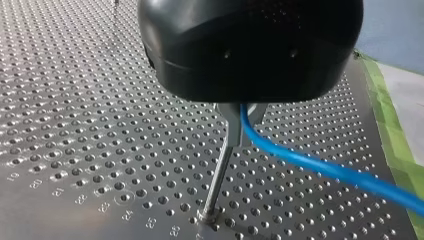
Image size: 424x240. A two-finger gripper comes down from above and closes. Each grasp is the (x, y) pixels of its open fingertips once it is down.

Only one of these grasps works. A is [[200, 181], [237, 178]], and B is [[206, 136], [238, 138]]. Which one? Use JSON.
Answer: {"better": "A", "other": "misses"}

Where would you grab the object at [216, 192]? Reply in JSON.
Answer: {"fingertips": [[199, 171], [237, 183]]}

